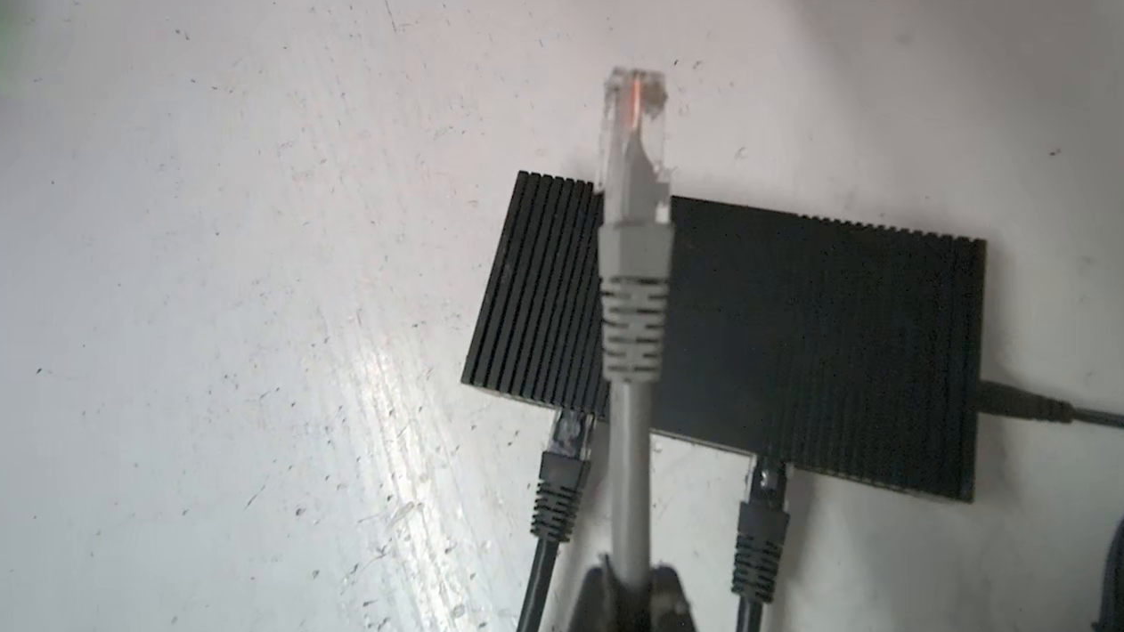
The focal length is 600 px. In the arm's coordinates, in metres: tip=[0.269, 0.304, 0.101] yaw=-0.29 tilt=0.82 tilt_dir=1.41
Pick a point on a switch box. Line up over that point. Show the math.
Switch box: pixel (797, 330)
Where the gripper would land: (665, 542)
Gap right in the picture ≈ 0.040 m
Gap up in the picture ≈ 0.053 m
Picture right, in the arm's axes = (cos(yaw), sin(yaw)) = (cos(-0.29), sin(-0.29)) = (0.958, -0.286)
Picture up, in the arm's axes = (-sin(yaw), cos(yaw)) = (0.286, 0.958)
Move = gap right × picture right + gap up × picture up = 0.040 × (0.958, -0.286) + 0.053 × (0.286, 0.958) = (0.053, 0.039) m
New position = tip + move = (0.269, 0.304) + (0.053, 0.039) = (0.322, 0.343) m
Length of the move = √(0.053² + 0.039²) = 0.066 m
Lined up to begin with (within 0.02 m)? 0.066 ≥ 0.02, so no
